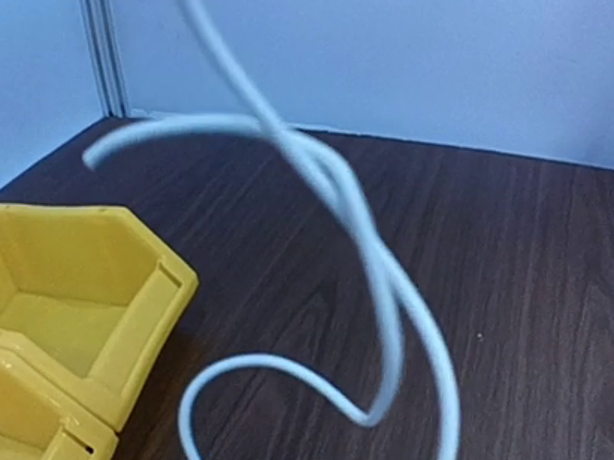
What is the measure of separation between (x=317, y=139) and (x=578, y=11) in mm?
316

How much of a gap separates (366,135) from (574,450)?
398 mm

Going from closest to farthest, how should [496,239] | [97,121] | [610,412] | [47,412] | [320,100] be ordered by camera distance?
[47,412] → [610,412] → [496,239] → [320,100] → [97,121]

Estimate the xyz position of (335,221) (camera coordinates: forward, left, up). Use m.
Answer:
(0.409, -0.023, 0.007)

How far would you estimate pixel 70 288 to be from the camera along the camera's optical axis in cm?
34.1

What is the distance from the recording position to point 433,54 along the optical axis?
0.516 metres

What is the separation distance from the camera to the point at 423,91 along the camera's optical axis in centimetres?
54.2

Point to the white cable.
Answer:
[384,293]

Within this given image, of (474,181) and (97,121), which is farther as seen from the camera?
(97,121)

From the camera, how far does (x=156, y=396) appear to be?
0.276m

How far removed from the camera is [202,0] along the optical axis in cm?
56.5

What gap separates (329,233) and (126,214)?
0.533ft

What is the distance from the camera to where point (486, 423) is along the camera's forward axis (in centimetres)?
24.0

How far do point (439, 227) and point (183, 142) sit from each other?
1.052 feet

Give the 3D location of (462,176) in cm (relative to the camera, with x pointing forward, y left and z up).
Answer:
(45.3, -14.5, 5.0)

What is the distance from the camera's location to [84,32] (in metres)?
0.635

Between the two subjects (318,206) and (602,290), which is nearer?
(602,290)

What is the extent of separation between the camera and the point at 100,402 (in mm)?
223
